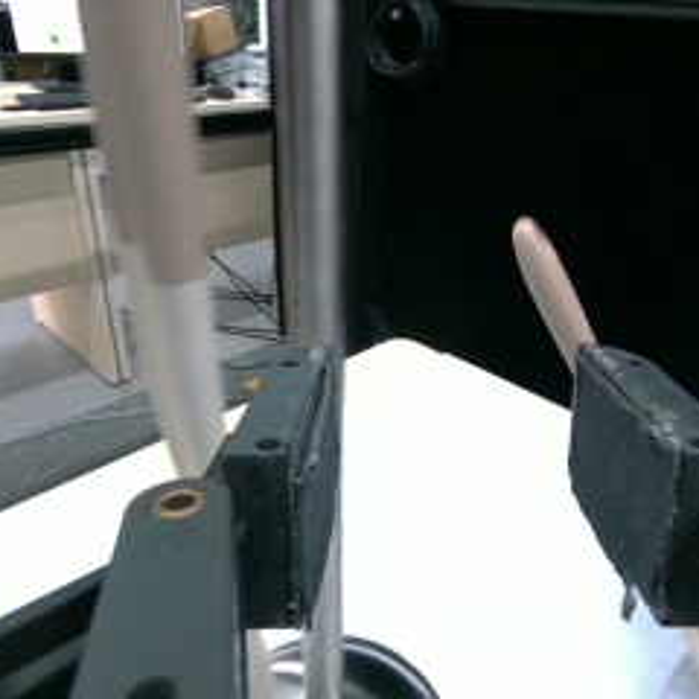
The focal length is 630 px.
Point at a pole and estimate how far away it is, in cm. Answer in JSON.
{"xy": [310, 176], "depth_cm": 17.1}
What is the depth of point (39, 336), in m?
2.01
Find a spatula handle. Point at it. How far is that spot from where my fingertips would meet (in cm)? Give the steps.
Where the fingertips would meet: at (457, 392), depth ≈ 11.4 cm
Spatula handle: at (152, 219), depth ≈ 14.0 cm
Ahead = object depth - fingertip depth = 14.0 - 11.4 = 2.6 cm
Right of the fingertips ≈ -6.6 cm
Down from the fingertips ≈ -3.7 cm
Distance = √(ahead² + right² + down²) = √(2.6² + (-6.6)² + (-3.7)²) = 8.0 cm
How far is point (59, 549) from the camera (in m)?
0.45
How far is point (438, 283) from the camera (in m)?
1.56
